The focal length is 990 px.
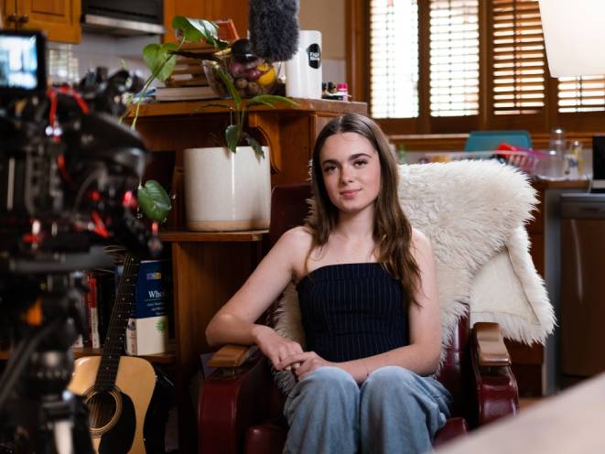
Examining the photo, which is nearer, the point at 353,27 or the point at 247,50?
the point at 247,50

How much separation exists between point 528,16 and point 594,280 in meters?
1.62

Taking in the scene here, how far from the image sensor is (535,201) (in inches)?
95.0

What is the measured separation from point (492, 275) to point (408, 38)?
3.31m

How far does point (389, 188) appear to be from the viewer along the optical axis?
89.9 inches

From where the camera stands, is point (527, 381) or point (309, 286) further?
point (527, 381)

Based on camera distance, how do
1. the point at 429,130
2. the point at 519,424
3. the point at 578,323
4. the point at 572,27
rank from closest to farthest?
the point at 519,424 < the point at 572,27 < the point at 578,323 < the point at 429,130

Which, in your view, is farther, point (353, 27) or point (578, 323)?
point (353, 27)

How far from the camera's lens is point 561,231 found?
13.9 feet

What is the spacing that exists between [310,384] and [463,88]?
3.69 meters

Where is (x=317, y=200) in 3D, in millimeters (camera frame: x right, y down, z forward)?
(34, -61, 2309)

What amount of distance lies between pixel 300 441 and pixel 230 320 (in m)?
0.40

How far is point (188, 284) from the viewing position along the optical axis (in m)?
2.62

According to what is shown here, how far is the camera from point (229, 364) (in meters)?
2.07

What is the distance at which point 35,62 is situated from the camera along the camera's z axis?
1091mm

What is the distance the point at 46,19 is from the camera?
4128 mm

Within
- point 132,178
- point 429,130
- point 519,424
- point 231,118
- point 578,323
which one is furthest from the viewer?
point 429,130

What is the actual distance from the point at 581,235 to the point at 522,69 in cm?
132

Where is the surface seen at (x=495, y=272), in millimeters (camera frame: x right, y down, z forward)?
(471, 110, 2426)

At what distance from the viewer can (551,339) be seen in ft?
14.0

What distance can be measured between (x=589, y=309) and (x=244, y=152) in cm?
222

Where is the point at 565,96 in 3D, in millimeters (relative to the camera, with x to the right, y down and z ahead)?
(1337, -664, 5073)

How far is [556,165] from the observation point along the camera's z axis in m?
4.66
